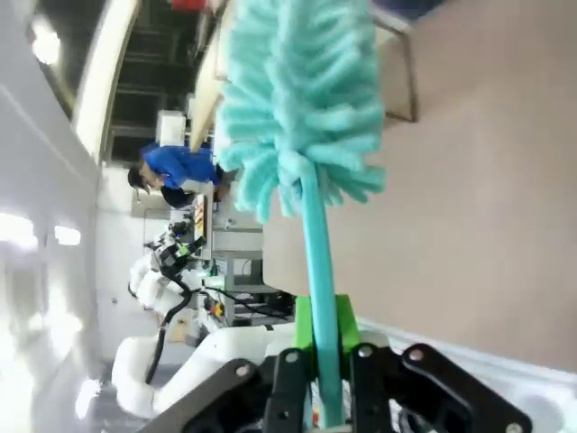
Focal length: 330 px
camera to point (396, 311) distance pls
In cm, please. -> Along the camera's viewing axis, point (396, 311) is 55.0 centimetres out.
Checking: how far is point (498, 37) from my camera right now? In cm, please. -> Point (498, 37) sits 34.0 centimetres from the camera.
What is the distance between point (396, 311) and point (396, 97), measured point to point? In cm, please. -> A straight line from point (396, 311) to point (396, 97) would be 39.7 centimetres long.
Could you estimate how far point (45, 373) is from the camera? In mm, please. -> The depth of point (45, 373) is 2447 millimetres.
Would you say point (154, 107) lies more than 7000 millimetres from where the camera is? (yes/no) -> No.
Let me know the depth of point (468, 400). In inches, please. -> From where the picture was taken, point (468, 400) is about 2.8 inches away.
